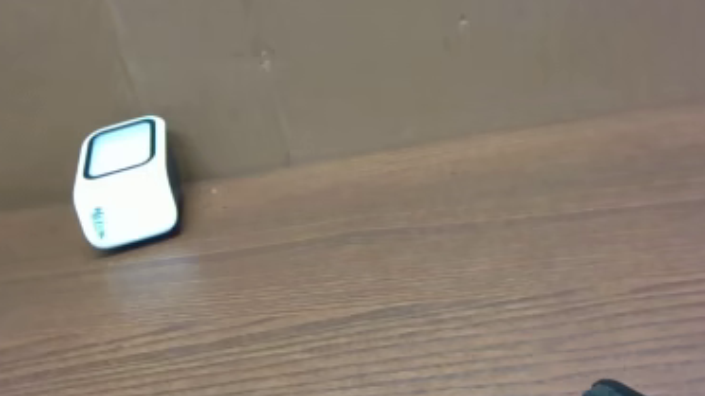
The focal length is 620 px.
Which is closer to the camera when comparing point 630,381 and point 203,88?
point 630,381

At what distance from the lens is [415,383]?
347 mm

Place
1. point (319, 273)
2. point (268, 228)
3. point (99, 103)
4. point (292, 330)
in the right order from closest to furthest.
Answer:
point (292, 330) → point (319, 273) → point (268, 228) → point (99, 103)

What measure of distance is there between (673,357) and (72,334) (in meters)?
0.40

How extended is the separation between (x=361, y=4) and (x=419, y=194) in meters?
0.19

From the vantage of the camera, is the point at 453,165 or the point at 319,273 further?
the point at 453,165

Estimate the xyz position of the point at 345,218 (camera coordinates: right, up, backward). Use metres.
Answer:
(-0.007, -0.018, -0.527)

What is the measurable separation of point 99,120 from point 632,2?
0.54 metres

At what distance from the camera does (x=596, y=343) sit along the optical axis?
34.9 centimetres

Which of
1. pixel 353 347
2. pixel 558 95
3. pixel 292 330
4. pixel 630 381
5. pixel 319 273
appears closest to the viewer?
pixel 630 381

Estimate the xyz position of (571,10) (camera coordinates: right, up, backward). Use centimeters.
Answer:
(19.1, 16.6, -56.0)

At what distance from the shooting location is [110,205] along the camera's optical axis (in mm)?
537

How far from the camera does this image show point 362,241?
1.606 ft

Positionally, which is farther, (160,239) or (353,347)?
(160,239)

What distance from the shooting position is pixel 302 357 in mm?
383

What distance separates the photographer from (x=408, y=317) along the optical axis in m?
0.40

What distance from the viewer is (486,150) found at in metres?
0.59

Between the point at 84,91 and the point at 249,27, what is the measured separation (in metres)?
0.20

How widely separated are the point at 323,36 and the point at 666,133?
311mm

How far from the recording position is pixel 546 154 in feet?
1.83

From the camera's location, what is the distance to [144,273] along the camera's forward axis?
1.682 ft

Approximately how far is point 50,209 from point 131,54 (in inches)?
8.77

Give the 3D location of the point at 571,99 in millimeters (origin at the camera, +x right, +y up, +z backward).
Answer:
(203, 93, -600)
